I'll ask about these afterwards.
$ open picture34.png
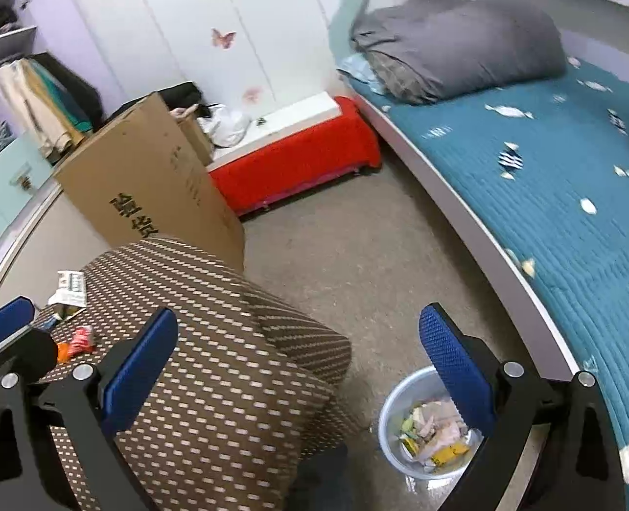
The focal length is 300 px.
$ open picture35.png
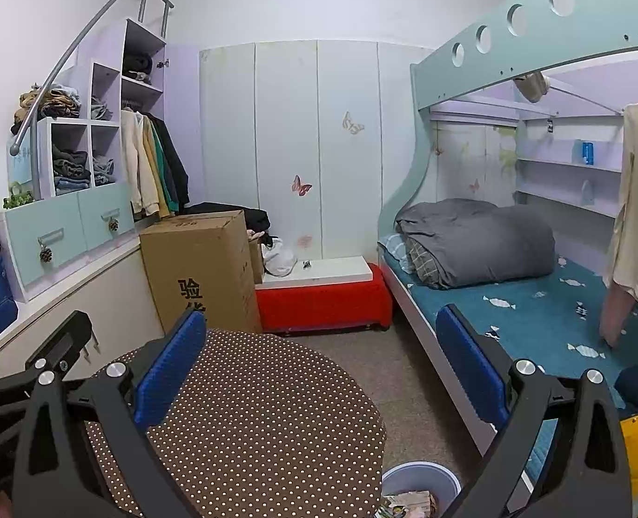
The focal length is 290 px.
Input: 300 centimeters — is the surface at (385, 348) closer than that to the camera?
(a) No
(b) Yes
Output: (b)
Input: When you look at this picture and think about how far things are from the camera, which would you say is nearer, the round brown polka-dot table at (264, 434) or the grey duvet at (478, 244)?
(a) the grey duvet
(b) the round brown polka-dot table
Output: (b)
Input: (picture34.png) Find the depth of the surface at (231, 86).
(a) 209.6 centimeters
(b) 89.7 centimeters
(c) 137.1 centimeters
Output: (c)
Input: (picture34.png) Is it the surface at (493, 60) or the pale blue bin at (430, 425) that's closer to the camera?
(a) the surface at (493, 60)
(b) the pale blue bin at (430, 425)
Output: (b)
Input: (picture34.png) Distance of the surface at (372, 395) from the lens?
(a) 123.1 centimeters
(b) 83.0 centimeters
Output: (b)
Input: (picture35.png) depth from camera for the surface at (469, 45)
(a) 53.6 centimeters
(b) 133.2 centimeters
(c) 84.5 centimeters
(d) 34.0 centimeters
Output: (c)
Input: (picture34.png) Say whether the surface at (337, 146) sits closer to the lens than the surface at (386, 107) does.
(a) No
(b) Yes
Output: (a)
